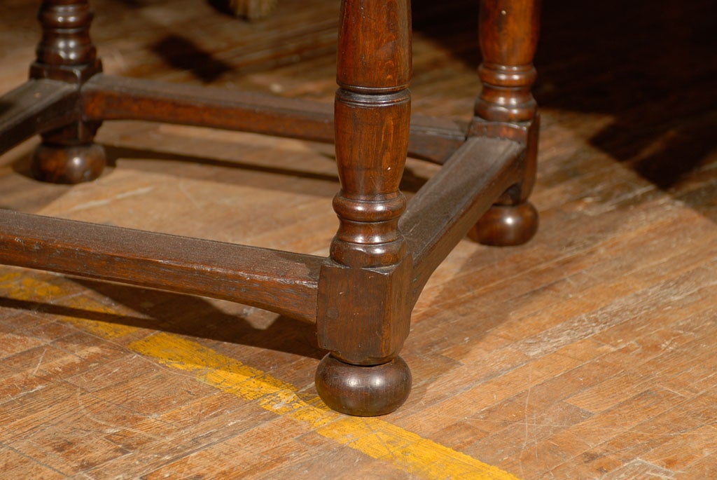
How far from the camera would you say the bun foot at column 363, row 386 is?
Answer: Roughly 1.12 meters
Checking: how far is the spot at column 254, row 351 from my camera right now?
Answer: Roughly 1.21 meters
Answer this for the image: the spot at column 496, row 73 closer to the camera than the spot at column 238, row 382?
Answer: Nope
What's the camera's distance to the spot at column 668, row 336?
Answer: Roughly 1.23 meters
